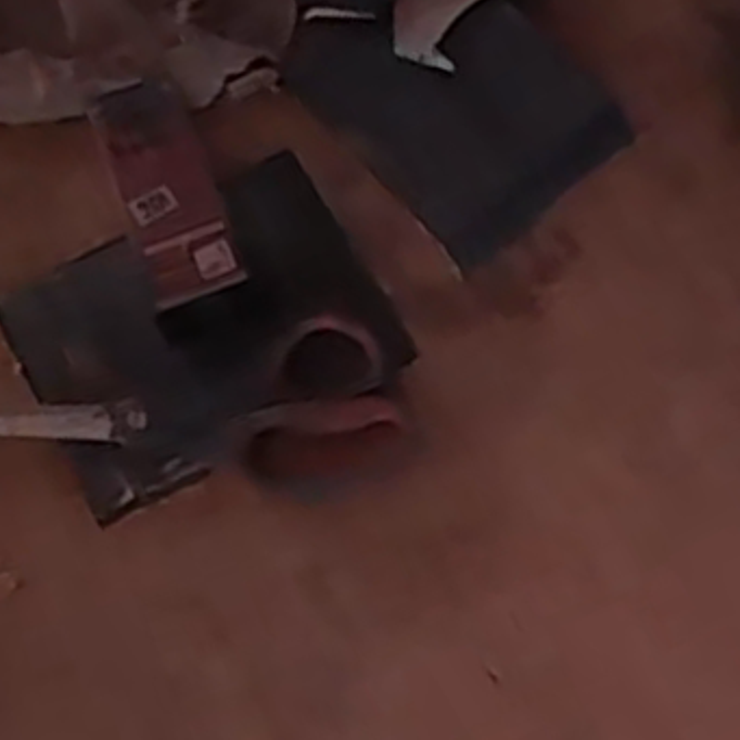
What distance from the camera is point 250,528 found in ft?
1.771

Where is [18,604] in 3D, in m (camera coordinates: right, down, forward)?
(-0.132, 0.088, 0.531)

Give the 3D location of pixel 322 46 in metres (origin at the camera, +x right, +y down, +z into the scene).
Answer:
(-0.020, -0.139, 0.599)

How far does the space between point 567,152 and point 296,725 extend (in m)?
0.256

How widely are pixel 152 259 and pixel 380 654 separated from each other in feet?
0.569

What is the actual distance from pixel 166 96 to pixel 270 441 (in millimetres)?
157

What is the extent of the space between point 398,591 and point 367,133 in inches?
7.58

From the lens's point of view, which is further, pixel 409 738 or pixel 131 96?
pixel 131 96

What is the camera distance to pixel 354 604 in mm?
528

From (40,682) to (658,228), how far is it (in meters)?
0.305

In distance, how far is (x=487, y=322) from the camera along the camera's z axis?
571 mm

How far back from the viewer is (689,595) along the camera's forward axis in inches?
21.08

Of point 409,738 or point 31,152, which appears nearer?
point 409,738

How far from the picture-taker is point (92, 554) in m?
0.539

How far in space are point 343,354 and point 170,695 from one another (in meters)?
0.144

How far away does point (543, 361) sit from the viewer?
0.565 meters

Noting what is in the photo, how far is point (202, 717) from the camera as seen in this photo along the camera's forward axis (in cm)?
52.0

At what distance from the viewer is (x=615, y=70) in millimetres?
603

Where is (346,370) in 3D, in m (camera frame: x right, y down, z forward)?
(-0.009, 0.000, 0.550)

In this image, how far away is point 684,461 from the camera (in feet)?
1.831
